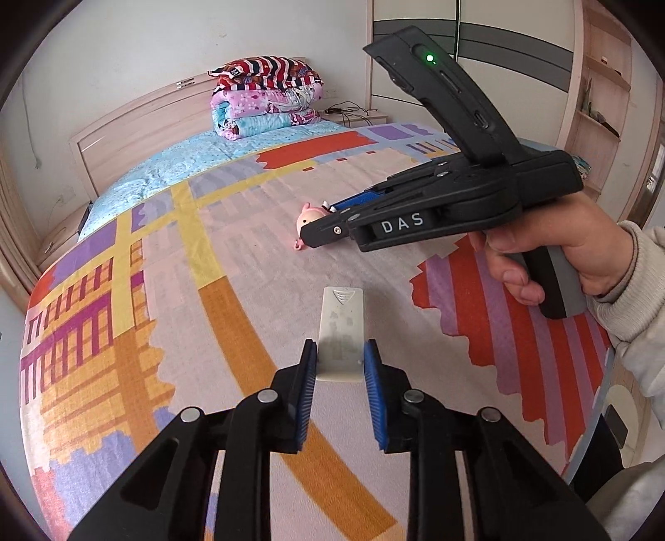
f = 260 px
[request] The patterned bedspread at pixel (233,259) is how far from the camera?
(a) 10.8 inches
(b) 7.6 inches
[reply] (b)
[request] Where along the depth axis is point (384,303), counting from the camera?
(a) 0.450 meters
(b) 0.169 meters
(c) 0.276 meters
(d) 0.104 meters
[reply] (b)
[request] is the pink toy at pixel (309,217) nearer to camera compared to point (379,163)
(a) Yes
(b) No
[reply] (a)
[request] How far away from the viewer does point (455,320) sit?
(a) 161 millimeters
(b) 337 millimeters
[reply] (a)
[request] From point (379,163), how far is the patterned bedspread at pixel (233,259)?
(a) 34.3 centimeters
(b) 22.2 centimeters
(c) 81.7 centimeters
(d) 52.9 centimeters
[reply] (b)
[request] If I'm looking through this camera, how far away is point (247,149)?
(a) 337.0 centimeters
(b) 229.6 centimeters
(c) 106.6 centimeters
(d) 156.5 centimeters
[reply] (c)
